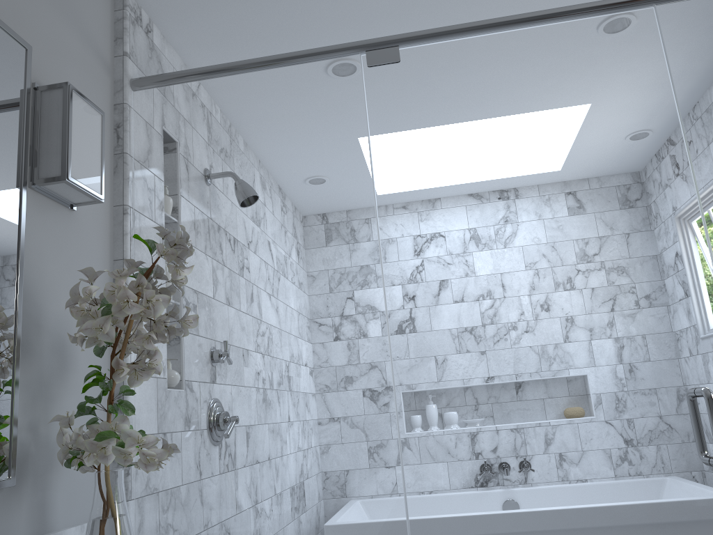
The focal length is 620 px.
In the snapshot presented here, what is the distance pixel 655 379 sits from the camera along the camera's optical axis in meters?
5.37

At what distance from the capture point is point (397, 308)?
6.29 meters

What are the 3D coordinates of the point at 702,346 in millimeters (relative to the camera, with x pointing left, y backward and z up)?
(-2899, -5167, -661)

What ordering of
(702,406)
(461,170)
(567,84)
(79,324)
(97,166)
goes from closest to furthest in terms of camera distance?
1. (79,324)
2. (97,166)
3. (702,406)
4. (567,84)
5. (461,170)

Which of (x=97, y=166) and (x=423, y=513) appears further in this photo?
(x=423, y=513)

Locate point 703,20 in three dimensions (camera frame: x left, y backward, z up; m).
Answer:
(-3.10, -5.51, 2.20)

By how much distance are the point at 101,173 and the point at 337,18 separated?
1.07 m

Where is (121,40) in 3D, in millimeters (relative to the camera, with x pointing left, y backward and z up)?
(726, -1908, 700)

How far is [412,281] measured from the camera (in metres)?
6.41

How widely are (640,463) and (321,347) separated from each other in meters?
3.06

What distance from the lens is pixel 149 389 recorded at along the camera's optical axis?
4575 mm

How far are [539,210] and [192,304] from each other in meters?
3.67

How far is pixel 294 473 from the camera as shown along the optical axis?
5.15 metres

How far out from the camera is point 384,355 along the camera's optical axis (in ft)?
19.9

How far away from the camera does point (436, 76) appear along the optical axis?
6.02 m

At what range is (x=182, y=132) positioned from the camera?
5.99m

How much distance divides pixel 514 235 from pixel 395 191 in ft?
4.47

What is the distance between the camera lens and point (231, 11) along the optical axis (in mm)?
2109

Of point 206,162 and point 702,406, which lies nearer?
point 702,406

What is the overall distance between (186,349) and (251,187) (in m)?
1.67

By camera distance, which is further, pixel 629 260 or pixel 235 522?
pixel 629 260

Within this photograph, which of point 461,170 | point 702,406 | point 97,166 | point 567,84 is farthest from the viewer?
point 461,170

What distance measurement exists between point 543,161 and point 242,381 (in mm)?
3872
